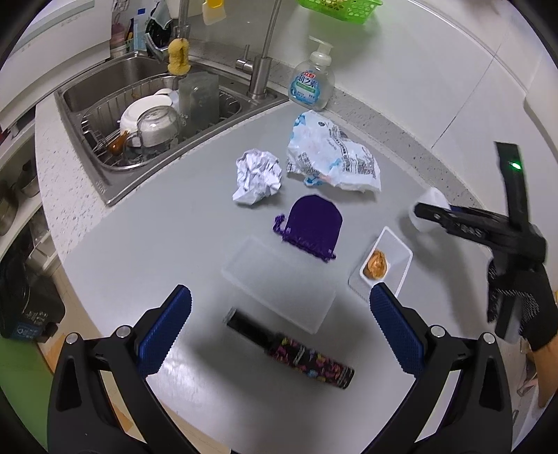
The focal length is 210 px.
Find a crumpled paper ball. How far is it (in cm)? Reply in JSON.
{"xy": [258, 176], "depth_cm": 20.9}
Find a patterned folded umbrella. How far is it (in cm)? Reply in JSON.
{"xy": [296, 349], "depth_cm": 15.4}
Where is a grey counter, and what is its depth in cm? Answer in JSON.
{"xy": [174, 217], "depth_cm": 21.1}
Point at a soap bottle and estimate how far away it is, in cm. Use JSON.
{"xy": [312, 87], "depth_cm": 35.3}
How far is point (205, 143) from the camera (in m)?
0.277
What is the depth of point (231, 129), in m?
0.305
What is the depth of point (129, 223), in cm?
19.4
